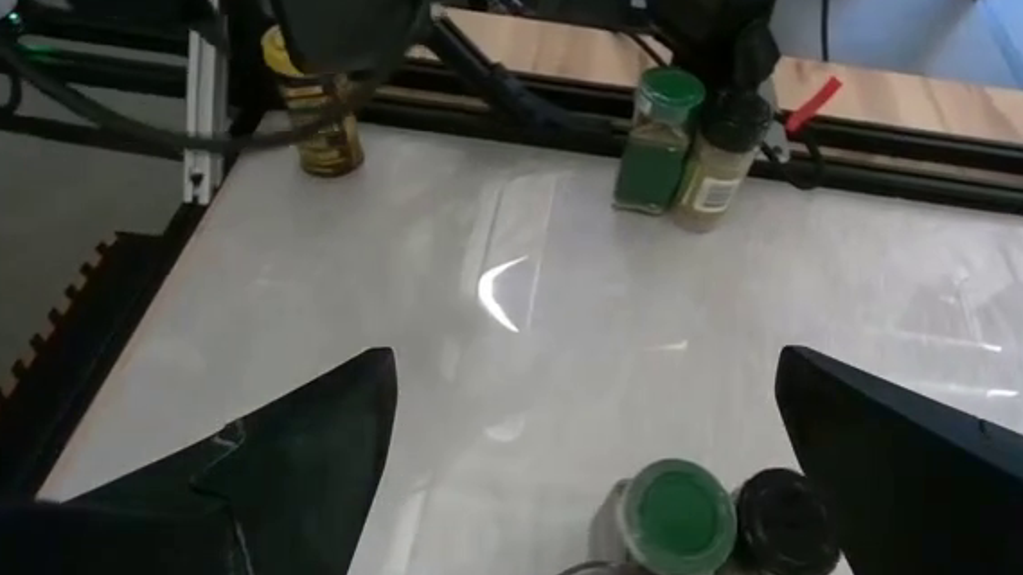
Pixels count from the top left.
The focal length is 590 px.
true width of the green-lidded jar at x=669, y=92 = 4.1 cm
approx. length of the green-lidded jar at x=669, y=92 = 10.8 cm
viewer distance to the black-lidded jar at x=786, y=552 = 22.9 cm
